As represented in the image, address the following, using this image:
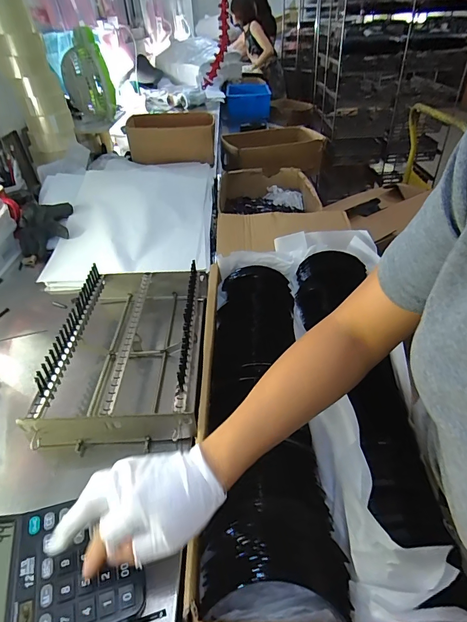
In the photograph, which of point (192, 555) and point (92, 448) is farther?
point (92, 448)

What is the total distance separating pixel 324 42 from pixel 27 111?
192.3cm

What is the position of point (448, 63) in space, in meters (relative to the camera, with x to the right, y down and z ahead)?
(1.212, -1.392, 2.017)

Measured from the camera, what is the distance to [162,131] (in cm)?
116.4

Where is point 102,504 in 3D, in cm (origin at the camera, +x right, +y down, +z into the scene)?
(-11.8, 17.4, 32.1)

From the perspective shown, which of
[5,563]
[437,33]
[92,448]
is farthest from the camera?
[437,33]

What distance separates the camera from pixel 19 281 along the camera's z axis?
779 millimetres

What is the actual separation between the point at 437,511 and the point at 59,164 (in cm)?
117.9

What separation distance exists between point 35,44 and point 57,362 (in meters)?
0.850

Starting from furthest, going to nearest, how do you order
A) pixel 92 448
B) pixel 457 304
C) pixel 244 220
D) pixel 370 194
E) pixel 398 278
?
pixel 370 194, pixel 244 220, pixel 92 448, pixel 398 278, pixel 457 304

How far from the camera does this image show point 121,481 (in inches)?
13.05

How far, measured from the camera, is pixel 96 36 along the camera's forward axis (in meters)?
1.755

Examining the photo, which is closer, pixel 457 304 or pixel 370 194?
pixel 457 304

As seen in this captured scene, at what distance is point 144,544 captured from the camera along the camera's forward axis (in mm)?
306

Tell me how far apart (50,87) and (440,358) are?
1077 millimetres

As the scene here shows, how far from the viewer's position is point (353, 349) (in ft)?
1.178

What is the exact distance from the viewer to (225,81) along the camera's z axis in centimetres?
252.3

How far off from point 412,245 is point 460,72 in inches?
95.84

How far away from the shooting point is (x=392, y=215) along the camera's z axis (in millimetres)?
1376

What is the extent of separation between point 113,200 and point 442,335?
85.7 cm

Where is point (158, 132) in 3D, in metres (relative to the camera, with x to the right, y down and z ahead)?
(-0.244, -0.578, 1.162)

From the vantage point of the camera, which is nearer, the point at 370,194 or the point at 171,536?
the point at 171,536

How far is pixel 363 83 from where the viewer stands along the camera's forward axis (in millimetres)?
2239
